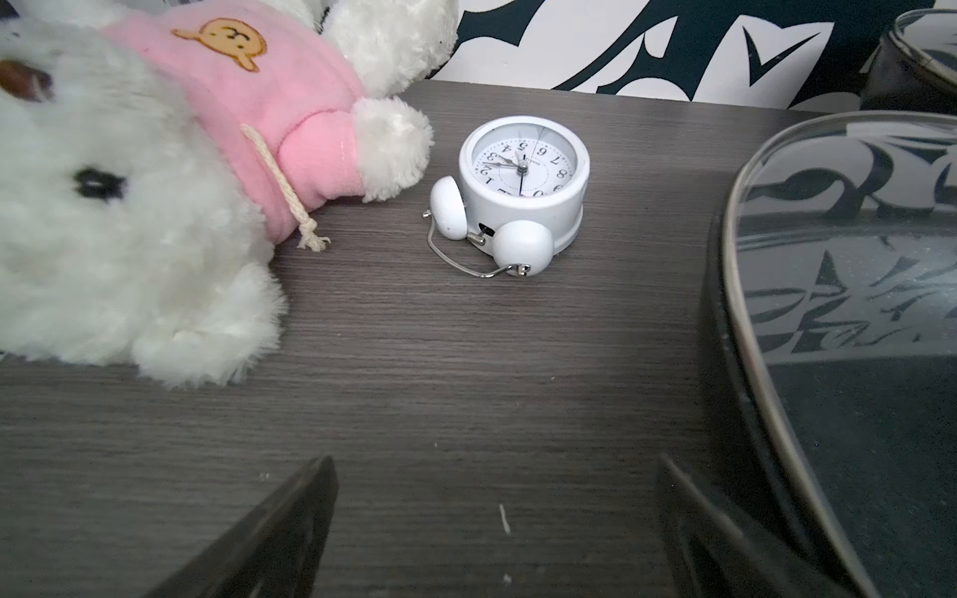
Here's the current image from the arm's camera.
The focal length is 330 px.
Left of the end effector or right of it, where's the white alarm clock?
A: left
B: right
Answer:
B
How far ahead of the fingertips is the white alarm clock, measured along the gripper's pointing direction?
A: 6 cm
B: 12 cm
C: 3 cm
D: 23 cm
Answer:
B
